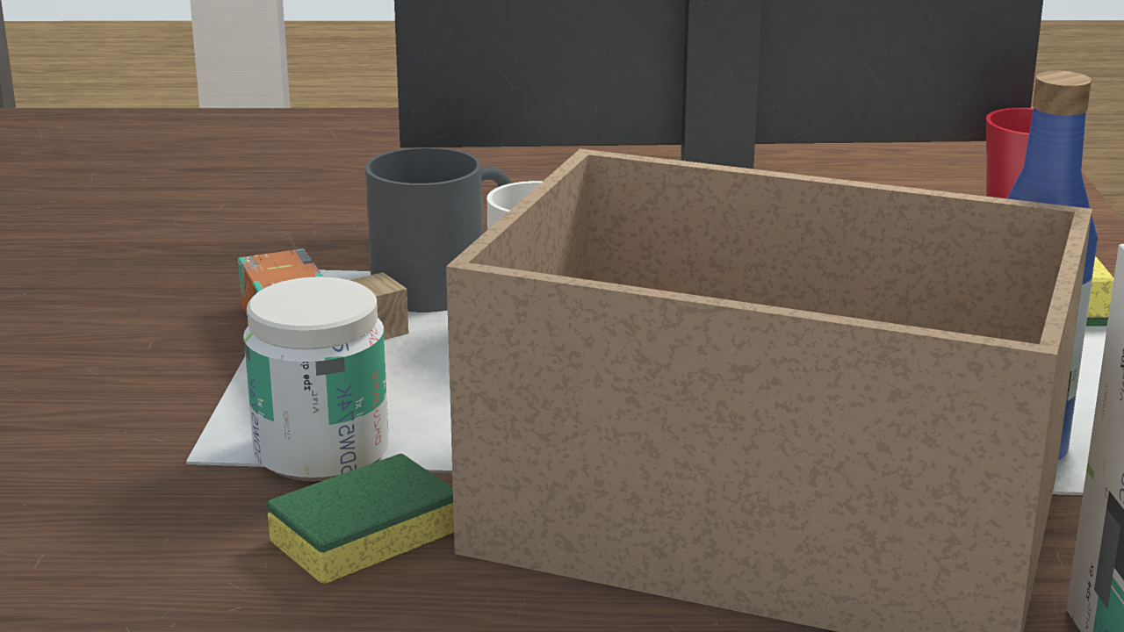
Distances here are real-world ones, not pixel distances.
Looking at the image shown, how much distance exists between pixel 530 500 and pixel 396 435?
0.591 ft

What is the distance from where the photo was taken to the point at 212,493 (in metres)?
0.991

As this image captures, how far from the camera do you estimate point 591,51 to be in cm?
131.5

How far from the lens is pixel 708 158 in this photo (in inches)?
52.22

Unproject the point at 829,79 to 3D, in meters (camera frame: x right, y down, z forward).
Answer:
(0.210, -0.186, 1.331)

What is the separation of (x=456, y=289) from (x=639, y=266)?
0.203 meters

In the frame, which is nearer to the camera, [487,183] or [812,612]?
[812,612]

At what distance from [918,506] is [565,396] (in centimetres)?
18.3

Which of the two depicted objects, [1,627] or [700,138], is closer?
[1,627]

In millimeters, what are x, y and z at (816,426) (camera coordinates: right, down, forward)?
(123, 53, 819)

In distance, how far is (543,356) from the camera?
0.858 meters

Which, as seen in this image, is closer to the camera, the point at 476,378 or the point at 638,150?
the point at 476,378

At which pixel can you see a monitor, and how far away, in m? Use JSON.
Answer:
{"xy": [709, 72], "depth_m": 1.298}

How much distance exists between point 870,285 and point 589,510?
22.9 cm

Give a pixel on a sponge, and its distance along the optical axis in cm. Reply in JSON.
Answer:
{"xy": [361, 517], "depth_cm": 91.5}

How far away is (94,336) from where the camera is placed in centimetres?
119.1

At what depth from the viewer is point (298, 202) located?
1.440m

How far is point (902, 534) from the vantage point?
82.5cm

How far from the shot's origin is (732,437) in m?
0.838
